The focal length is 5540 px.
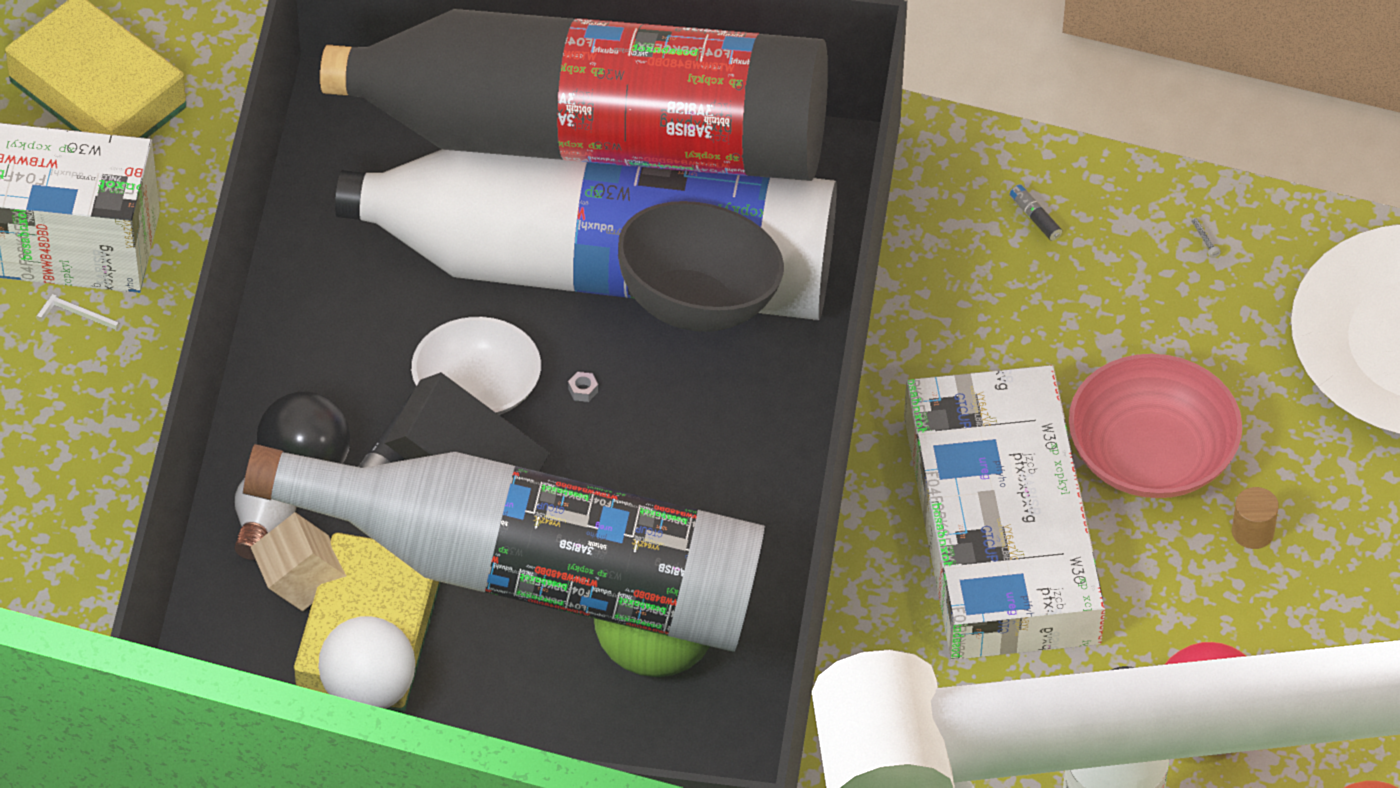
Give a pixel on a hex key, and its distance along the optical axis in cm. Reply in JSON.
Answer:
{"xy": [75, 310], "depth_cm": 349.5}

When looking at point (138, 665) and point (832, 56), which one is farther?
point (832, 56)

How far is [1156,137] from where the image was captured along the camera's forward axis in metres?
4.581

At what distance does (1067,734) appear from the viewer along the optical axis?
9.153ft

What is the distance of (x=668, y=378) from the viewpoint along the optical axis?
346.9 centimetres

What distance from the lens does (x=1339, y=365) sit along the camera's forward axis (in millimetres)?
3471

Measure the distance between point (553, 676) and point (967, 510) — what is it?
272 mm

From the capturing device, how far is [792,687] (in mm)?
3190

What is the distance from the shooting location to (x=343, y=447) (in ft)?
11.031

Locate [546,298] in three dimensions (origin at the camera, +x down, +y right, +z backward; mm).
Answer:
(-60, -97, -3506)

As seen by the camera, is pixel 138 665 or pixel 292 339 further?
pixel 292 339

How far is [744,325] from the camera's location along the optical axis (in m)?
3.495

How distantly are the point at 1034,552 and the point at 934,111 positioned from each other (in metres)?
0.384

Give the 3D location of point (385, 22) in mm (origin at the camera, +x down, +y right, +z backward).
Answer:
(-241, -204, -3585)

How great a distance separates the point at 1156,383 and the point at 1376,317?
6.14 inches

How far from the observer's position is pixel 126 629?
3229 millimetres

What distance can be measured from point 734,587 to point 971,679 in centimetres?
20.6

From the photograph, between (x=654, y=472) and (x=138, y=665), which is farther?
(x=654, y=472)

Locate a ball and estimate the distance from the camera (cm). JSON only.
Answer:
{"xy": [305, 427], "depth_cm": 334.7}
